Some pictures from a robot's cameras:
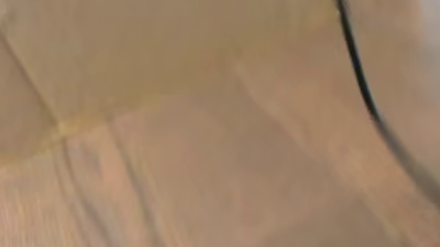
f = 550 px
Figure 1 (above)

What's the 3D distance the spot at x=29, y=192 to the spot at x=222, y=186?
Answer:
27.4cm
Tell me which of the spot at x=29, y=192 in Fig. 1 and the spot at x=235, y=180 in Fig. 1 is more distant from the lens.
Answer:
The spot at x=29, y=192 in Fig. 1
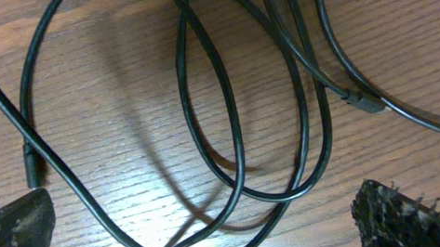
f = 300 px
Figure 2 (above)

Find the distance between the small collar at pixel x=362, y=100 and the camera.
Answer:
16.8cm
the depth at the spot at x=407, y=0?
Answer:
17.4cm
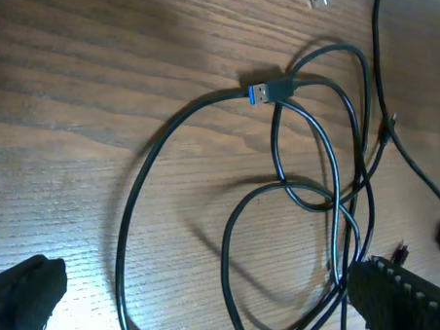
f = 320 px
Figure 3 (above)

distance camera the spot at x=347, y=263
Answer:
29.7cm
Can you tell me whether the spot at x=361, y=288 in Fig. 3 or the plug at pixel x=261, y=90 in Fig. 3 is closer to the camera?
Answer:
The spot at x=361, y=288 in Fig. 3
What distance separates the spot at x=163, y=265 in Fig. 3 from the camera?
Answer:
20.2cm
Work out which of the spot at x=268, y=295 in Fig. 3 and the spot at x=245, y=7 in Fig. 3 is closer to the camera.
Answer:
The spot at x=245, y=7 in Fig. 3
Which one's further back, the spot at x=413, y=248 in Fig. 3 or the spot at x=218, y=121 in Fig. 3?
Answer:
The spot at x=413, y=248 in Fig. 3
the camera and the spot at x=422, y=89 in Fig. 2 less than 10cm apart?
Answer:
No
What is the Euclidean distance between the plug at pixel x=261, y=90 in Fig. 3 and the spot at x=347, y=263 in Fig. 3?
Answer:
18.5cm
